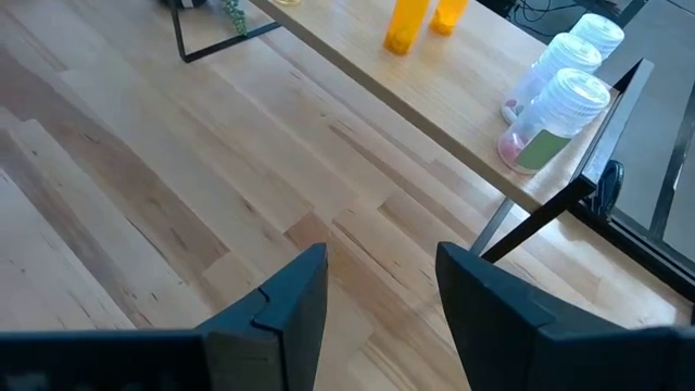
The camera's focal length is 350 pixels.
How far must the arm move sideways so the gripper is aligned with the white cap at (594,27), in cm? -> 15.7 to the right
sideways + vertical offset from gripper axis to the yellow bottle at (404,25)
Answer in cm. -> 2.6 to the right / 8.3 up
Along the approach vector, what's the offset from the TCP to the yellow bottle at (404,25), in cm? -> 19.1
